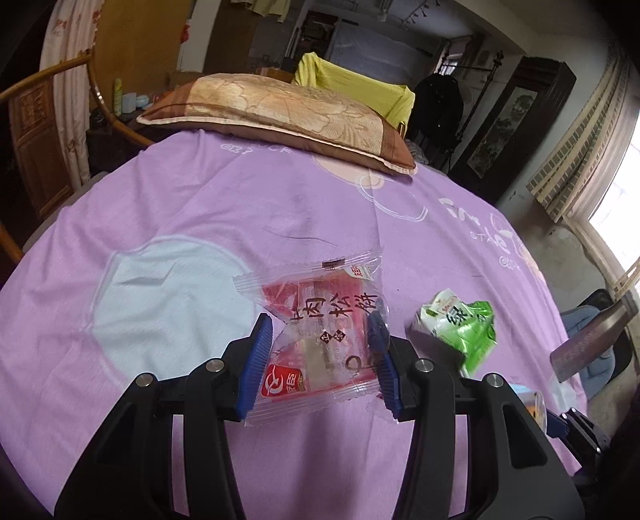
Is the purple bedspread at <200, 208> at less than 60 cm from the camera? (Y/N) Y
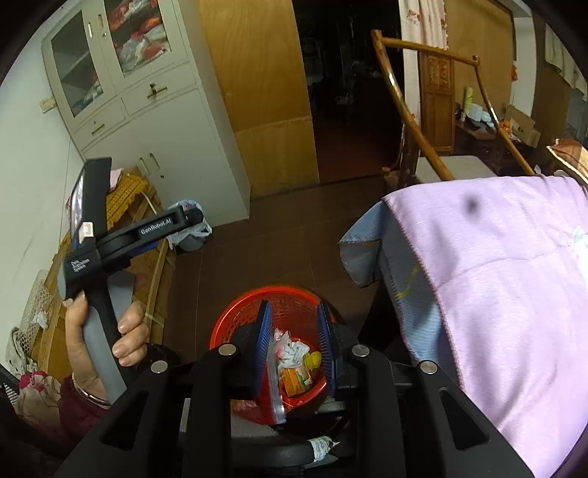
Is the surface at <252, 80> at less than 49 cm from the camera? (Y/N) N
